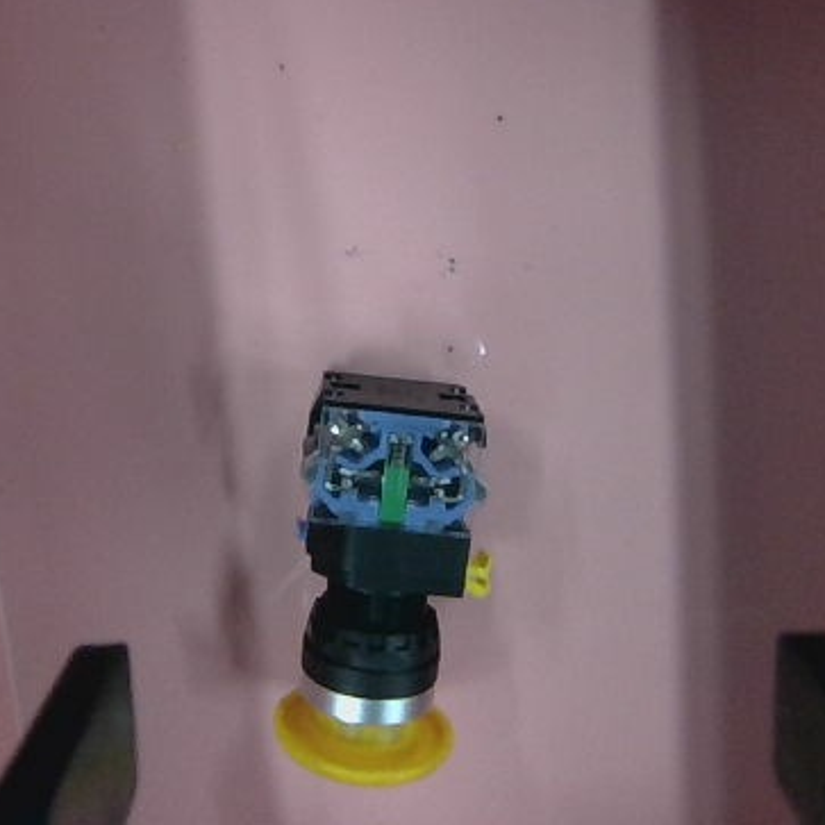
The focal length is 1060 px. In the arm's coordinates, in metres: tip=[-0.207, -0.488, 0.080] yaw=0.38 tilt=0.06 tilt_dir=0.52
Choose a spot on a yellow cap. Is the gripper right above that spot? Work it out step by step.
Yellow cap: at (351, 755)
Where the gripper would land: (416, 555)
Offset right in the image: about -0.014 m
Offset up in the image: about -0.043 m
Image right, in the arm's axes = (cos(yaw), sin(yaw)) = (cos(0.38), sin(0.38)) = (0.929, 0.371)
Image up, in the arm's axes = (-sin(yaw), cos(yaw)) = (-0.371, 0.929)
Move = offset right * image right + offset up * image up = -0.014 * (0.929, 0.371) + (-0.043) * (-0.371, 0.929) = (0.003, -0.045) m
Goal = tip + move = (-0.207, -0.488) + (0.003, -0.045) = (-0.204, -0.533) m
Length of the move = sqrt(0.003^2 + (-0.045)^2) = 0.045 m
Lined up (within 0.02 m)? 0.045 >= 0.02, so no
